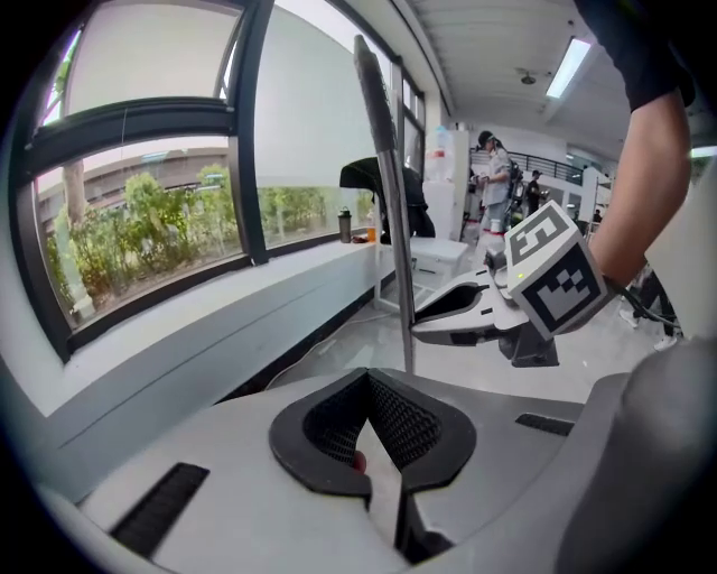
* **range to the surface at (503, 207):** 116 cm.
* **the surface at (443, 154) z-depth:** 111 cm.
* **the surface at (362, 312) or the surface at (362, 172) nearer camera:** The surface at (362, 172).
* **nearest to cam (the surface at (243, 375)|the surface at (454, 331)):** The surface at (454, 331).
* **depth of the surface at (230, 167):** 51 cm.
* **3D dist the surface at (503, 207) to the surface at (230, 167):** 190 cm.
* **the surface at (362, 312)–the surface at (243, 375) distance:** 68 cm.
